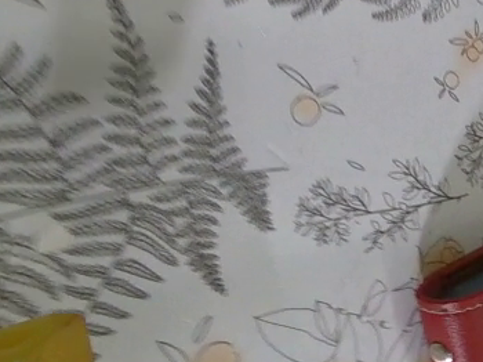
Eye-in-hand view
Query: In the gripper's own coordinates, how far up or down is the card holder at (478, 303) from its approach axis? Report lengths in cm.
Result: 3.0 cm down
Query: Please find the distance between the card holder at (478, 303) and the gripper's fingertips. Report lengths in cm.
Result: Roughly 6.8 cm
